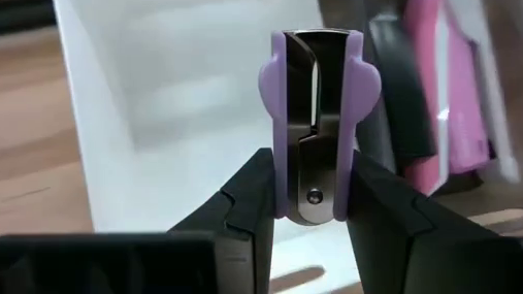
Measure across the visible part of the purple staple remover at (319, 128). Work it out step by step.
True size ≈ 5.1 cm
Opposite edges: (319, 30), (319, 223)
Apparent size = 223 - 30 = 193 px
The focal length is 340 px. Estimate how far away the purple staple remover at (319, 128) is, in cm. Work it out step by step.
Distance = focal length * true size / apparent size = 340 * 5.1 / 193 = 9.0 cm
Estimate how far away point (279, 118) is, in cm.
8.6
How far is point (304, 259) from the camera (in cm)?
23.2
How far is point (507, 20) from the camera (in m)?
0.300
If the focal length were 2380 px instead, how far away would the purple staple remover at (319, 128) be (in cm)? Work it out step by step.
Distance = focal length * true size / apparent size = 2380 * 5.1 / 193 = 62.9 cm
